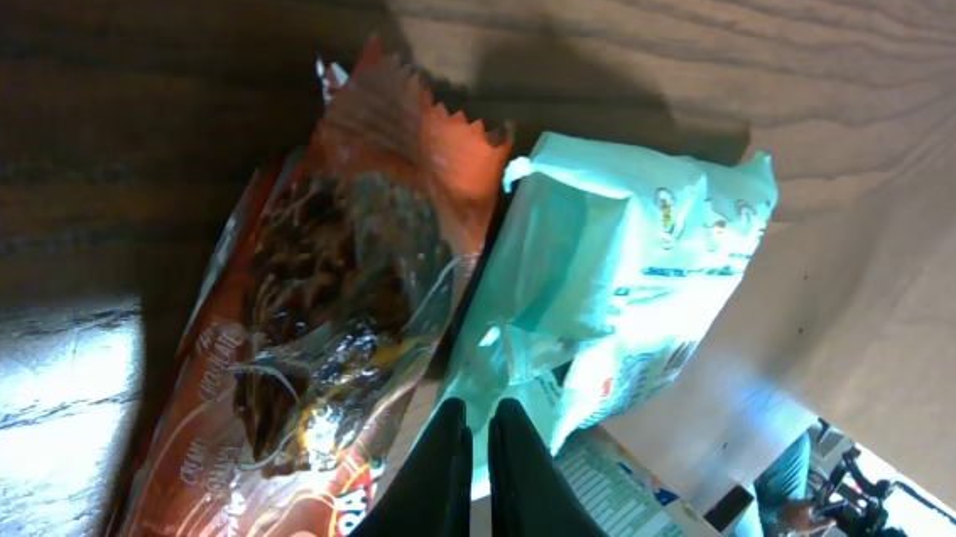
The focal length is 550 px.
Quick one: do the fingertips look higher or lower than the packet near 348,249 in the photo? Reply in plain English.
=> In the photo, the fingertips appear lower than the packet near 348,249.
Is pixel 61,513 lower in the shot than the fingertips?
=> Yes.
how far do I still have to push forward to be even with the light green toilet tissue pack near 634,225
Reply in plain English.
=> Counting only the direction the gripper points, the light green toilet tissue pack near 634,225 is ahead of the jaw tips by 2.5 cm.
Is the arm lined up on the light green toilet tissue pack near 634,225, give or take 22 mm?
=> No
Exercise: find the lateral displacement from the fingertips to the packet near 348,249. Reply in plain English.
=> The arm's lateral step to align the jaws with the packet near 348,249 is 1.6 cm left.
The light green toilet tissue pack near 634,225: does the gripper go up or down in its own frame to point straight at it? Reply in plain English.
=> In the gripper's frame, pointing straight at the light green toilet tissue pack near 634,225 requires the gripper to move up.
